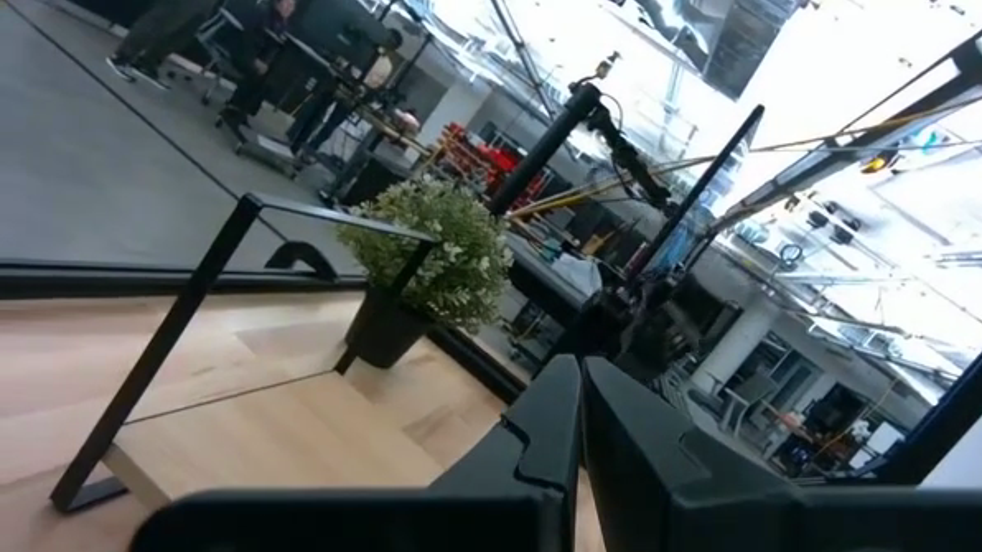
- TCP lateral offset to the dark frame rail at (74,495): Left by 24.1 cm
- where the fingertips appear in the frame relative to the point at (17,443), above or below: Above
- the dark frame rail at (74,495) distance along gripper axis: 11.7 cm
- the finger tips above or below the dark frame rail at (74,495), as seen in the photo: Above
